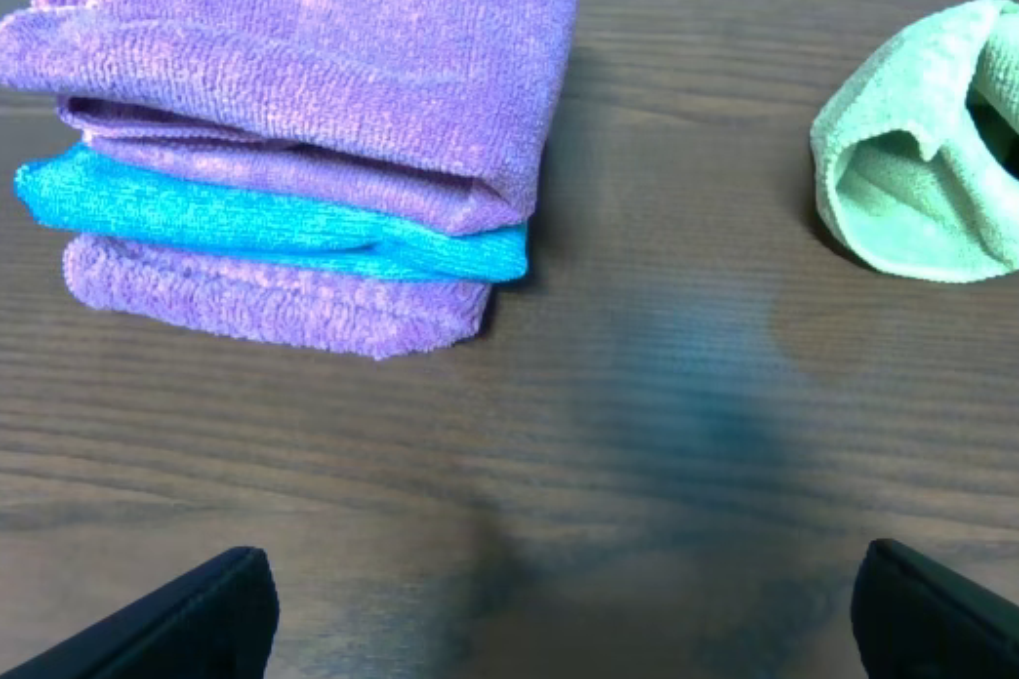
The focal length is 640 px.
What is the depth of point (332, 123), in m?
0.16
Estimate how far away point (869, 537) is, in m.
0.18
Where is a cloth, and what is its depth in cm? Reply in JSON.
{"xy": [389, 92], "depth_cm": 16.4}
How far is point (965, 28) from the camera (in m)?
0.21
